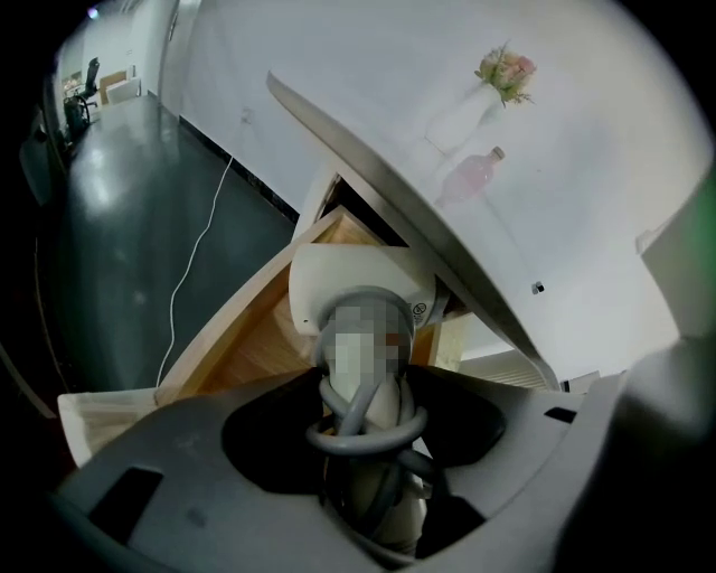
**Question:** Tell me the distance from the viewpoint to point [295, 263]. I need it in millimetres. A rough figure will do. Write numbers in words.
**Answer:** One hundred millimetres.

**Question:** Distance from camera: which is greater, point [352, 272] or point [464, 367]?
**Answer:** Point [464, 367].

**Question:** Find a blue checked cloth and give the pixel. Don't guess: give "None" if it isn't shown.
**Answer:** None

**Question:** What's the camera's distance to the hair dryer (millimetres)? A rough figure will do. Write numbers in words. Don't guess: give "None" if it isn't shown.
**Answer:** Ninety-eight millimetres.

